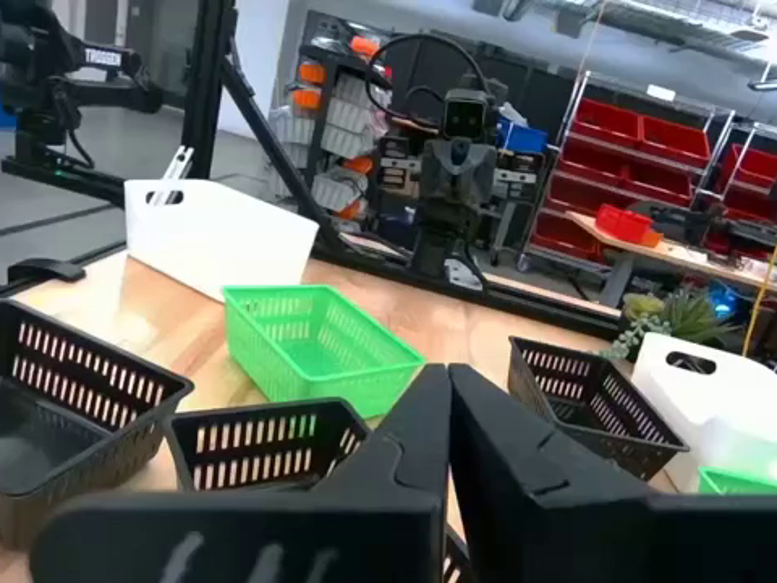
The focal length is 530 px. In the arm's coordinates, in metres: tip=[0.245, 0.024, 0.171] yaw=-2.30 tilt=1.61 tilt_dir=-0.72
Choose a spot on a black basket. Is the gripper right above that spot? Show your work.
Black basket: at (20, 412)
Spot straight below the gripper: below the image
Offset right in the image ≈ -0.200 m
Offset up in the image ≈ 0.178 m
Image right, in the arm's axes = (cos(yaw), sin(yaw)) = (cos(-2.30), sin(-2.30)) = (-0.666, -0.746)
Image up, in the arm's axes = (-sin(yaw), cos(yaw)) = (0.746, -0.666)
Move = offset right * image right + offset up * image up = -0.200 * (-0.666, -0.746) + 0.178 * (0.746, -0.666) = (0.266, 0.031) m
Target = tip + move = (0.245, 0.024) + (0.266, 0.031) = (0.511, 0.055) m
Distance to move = sqrt(0.266^2 + 0.031^2) = 0.268 m
Lined up (within 0.02 m)? 0.268 >= 0.02, so no
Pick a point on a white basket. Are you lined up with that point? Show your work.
White basket: at (220, 240)
Spot straight below the gripper: below the image
Offset right in the image ≈ -0.158 m
Offset up in the image ≈ 0.401 m
Image right, in the arm's axes = (cos(yaw), sin(yaw)) = (cos(-2.30), sin(-2.30)) = (-0.666, -0.746)
Image up, in the arm's axes = (-sin(yaw), cos(yaw)) = (0.746, -0.666)
Move = offset right * image right + offset up * image up = -0.158 * (-0.666, -0.746) + 0.401 * (0.746, -0.666) = (0.404, -0.149) m
Target = tip + move = (0.245, 0.024) + (0.404, -0.149) = (0.649, -0.125) m
Distance to move = sqrt(0.404^2 + (-0.149)^2) = 0.431 m
Lined up (within 0.02 m)? 0.431 >= 0.02, so no
